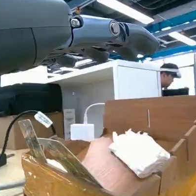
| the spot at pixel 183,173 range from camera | 16.9 centimetres |
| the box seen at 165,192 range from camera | 15.3 centimetres |
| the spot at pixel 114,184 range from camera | 22.8 centimetres |
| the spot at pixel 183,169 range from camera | 16.8 centimetres |
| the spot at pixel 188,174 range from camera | 17.4 centimetres |
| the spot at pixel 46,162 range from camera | 23.6 centimetres |
